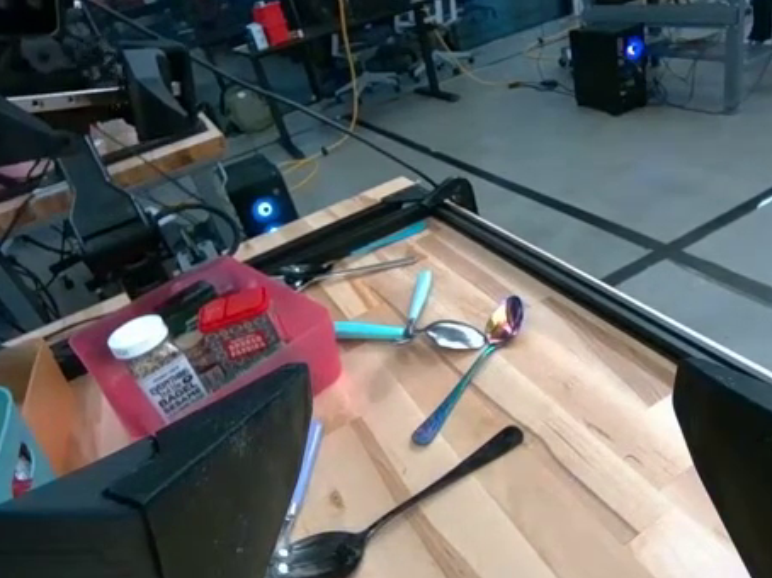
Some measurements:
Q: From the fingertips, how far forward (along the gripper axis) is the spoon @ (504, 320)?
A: ~38.0 centimeters
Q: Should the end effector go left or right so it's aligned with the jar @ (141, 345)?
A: Left
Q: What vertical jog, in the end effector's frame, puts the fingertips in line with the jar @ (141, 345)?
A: Down by 13.8 centimeters
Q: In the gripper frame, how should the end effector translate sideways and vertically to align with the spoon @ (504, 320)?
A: Right by 3.6 centimeters and down by 14.5 centimeters
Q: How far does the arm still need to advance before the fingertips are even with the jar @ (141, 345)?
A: ~30.8 centimeters
